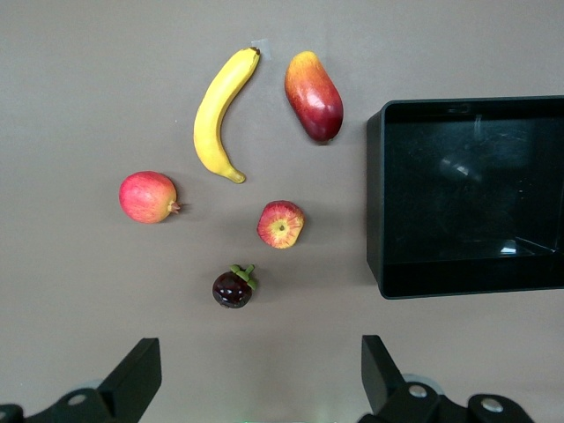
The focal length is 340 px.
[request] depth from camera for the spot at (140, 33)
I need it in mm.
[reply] 486 millimetres.
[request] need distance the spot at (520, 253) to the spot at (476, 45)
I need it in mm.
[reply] 325 millimetres.
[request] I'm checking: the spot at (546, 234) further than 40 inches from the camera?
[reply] No.
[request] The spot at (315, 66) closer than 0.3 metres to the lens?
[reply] No.
